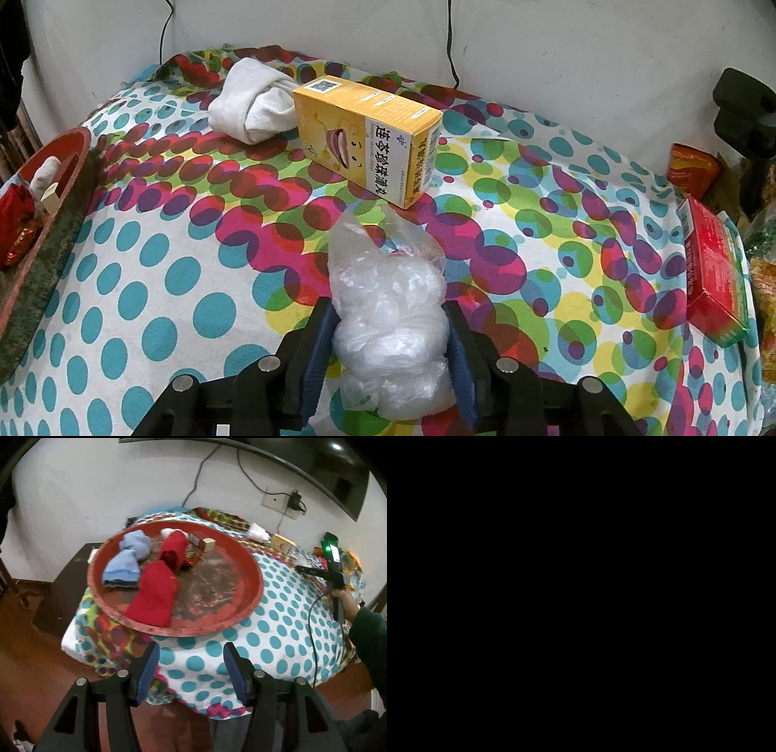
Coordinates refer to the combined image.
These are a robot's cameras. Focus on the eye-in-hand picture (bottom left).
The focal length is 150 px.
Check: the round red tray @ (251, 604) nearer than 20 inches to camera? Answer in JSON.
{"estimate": true}
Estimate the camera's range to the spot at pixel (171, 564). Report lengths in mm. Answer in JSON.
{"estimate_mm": 238}
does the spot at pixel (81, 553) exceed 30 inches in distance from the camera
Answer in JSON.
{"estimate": false}
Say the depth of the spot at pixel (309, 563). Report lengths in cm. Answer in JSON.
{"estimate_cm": 42.5}
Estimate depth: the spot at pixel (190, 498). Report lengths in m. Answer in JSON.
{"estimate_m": 0.435}
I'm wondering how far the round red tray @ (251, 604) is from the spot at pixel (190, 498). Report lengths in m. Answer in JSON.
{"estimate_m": 0.458}
